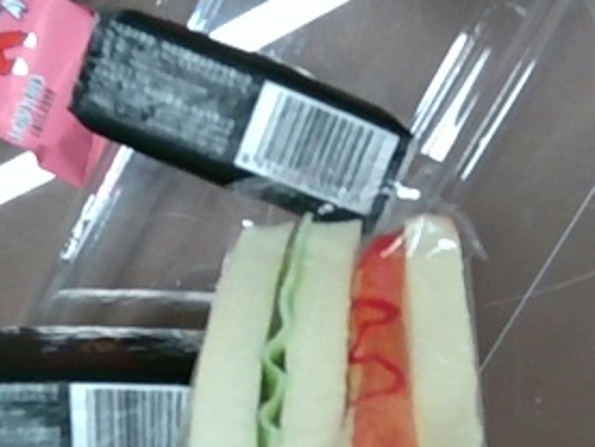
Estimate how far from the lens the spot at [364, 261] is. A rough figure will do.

The depth is 17 cm.

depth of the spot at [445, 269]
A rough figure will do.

The camera is 16 cm from the spot at [445, 269].

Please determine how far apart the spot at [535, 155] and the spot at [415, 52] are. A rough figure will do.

They're about 6 cm apart.

